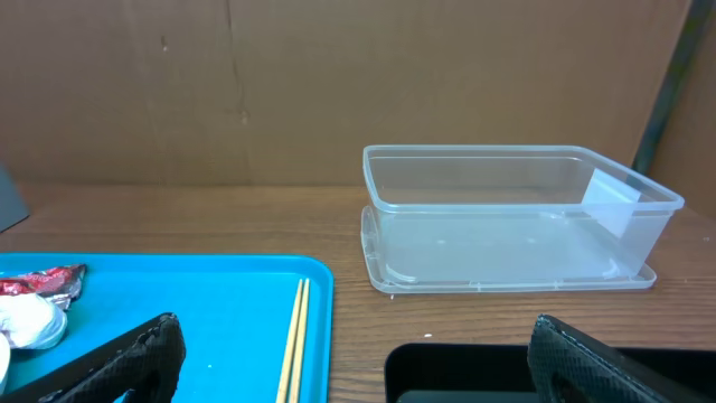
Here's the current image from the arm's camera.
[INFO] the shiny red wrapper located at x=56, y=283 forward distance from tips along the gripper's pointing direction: 0.219m.
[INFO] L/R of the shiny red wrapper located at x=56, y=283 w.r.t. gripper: Left.
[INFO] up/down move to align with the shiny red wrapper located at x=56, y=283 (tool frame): Down: 0.155m.
